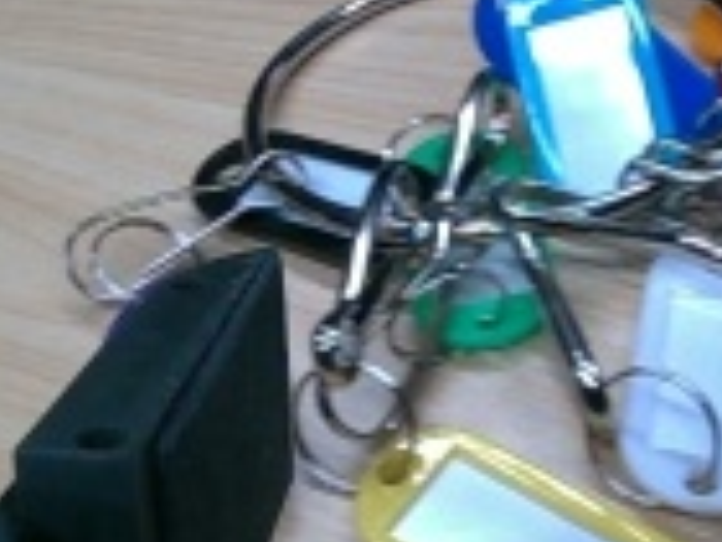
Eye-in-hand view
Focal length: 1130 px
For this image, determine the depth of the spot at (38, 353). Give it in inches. 6.9 in
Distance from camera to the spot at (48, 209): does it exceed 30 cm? no
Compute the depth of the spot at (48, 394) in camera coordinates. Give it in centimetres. 17.0 cm
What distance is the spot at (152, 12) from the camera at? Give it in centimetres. 23.8 cm
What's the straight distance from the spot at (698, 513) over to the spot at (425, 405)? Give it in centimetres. 4.0 cm
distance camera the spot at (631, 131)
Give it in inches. 6.5 in
